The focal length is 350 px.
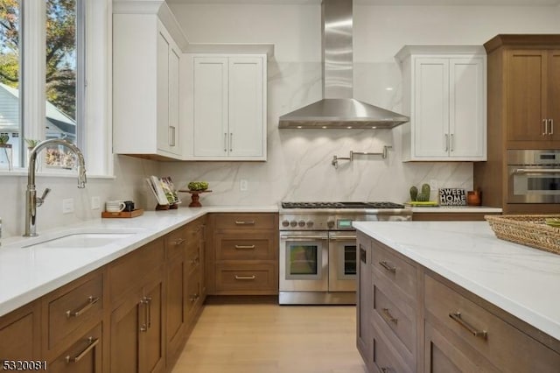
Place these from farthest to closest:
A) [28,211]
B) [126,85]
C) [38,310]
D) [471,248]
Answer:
[126,85] → [28,211] → [471,248] → [38,310]

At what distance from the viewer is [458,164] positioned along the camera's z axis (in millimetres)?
3957

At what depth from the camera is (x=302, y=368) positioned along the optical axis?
2.17m

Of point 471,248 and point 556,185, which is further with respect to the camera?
point 556,185

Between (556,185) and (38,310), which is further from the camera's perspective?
(556,185)

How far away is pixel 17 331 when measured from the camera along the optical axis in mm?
778

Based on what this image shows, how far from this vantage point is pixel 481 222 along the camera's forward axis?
6.51 ft

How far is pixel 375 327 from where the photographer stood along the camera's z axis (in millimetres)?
1799

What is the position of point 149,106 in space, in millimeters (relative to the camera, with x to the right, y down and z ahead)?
(-1026, -628, 2738)

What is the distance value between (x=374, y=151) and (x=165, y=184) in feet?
7.43

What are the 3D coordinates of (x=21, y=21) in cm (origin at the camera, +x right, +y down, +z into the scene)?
(-140, -89, 188)

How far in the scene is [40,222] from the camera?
6.11 feet

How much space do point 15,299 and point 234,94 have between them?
3027mm

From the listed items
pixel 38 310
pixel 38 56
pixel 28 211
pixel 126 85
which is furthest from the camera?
pixel 126 85

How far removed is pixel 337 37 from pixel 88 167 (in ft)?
8.84

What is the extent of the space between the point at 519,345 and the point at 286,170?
10.7ft

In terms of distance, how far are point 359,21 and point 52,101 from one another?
320cm

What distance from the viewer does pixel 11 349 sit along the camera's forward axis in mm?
758

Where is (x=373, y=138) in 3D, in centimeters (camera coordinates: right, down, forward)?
(105, -54, 394)

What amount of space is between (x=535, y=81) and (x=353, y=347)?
9.86 feet

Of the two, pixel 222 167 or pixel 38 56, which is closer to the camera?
pixel 38 56

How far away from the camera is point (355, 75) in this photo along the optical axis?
393 cm

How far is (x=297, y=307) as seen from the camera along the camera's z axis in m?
3.23
